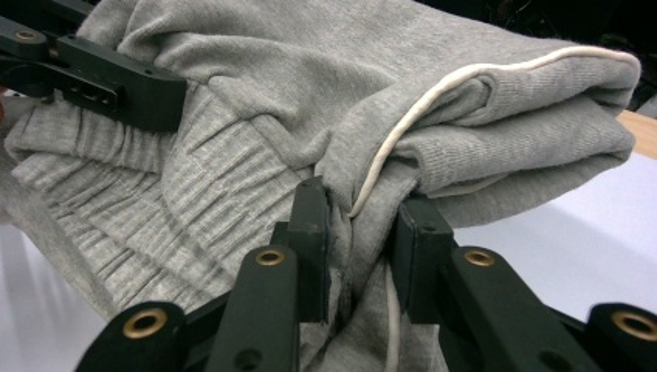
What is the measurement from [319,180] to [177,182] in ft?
0.16

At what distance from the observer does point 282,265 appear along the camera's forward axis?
63mm

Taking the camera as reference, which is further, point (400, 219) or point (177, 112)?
point (177, 112)

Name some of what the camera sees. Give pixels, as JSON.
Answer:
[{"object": "pale cord", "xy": [434, 96]}]

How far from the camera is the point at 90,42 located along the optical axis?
0.12 meters

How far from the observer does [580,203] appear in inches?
10.14

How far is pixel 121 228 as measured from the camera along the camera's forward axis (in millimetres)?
121

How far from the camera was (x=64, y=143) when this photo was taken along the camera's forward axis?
129mm

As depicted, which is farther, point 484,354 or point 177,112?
point 177,112

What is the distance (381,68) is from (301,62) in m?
0.03

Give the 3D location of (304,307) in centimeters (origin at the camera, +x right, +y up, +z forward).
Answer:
(-0.5, -2.7, 7.4)

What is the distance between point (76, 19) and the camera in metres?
0.14

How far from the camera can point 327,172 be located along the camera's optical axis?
93mm

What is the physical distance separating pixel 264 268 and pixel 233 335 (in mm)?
15

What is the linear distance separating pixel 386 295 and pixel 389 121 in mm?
43

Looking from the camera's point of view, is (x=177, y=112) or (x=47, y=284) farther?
(x=47, y=284)

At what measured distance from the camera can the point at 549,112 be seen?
0.09 metres

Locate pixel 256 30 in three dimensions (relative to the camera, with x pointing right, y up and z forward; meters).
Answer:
(-0.026, 0.057, 0.123)
